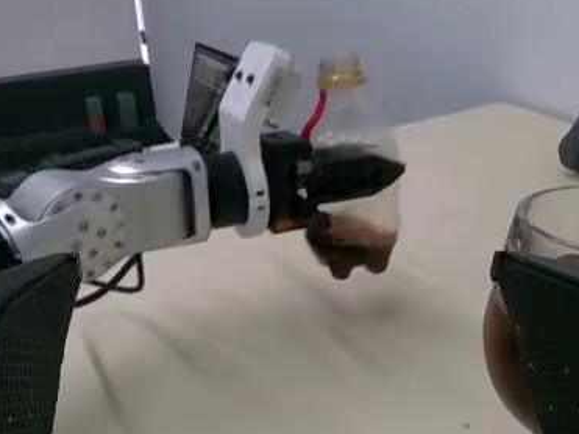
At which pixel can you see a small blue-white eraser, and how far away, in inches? not in the image
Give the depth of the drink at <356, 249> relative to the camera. 17.0 inches
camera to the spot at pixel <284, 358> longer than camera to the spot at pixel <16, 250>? yes
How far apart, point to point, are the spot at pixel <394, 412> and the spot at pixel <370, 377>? 1.3 inches
